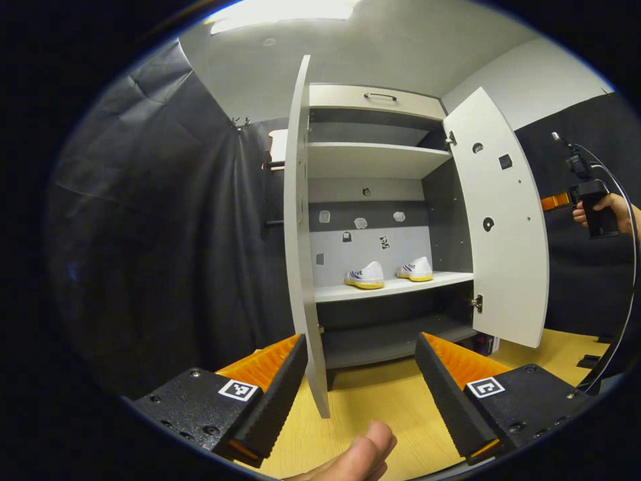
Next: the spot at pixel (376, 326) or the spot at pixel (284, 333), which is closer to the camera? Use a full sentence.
Of the two, the spot at pixel (376, 326) and the spot at pixel (284, 333), the one nearest the camera is the spot at pixel (376, 326).
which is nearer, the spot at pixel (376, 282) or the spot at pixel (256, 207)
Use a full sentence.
Of the two, the spot at pixel (376, 282) and the spot at pixel (256, 207), the one nearest the camera is the spot at pixel (376, 282).
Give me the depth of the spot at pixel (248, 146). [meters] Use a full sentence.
The camera is separated from the spot at pixel (248, 146) by 1.032 m.
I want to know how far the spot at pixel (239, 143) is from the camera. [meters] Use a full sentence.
The depth of the spot at pixel (239, 143) is 1.027 m.
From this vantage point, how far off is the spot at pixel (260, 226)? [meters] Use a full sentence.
Along the camera's viewing axis, the spot at pixel (260, 226) is 0.980 m out.
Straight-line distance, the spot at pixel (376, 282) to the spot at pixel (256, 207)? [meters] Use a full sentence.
The distance of the spot at pixel (376, 282) from the spot at pixel (256, 207) is about 0.733 m.
